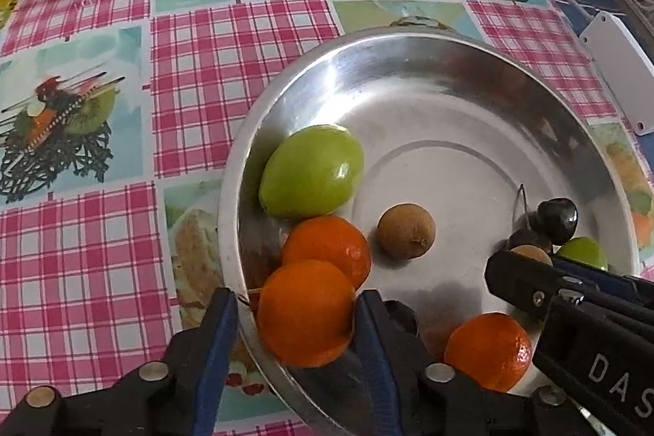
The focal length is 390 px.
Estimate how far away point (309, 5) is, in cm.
25.3
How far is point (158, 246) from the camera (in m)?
0.180
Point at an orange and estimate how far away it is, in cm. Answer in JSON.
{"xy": [329, 237], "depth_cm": 15.7}
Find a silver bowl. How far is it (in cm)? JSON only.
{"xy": [451, 124], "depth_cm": 22.1}
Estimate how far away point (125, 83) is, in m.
0.216
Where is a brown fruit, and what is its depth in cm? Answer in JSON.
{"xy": [406, 229], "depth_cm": 16.9}
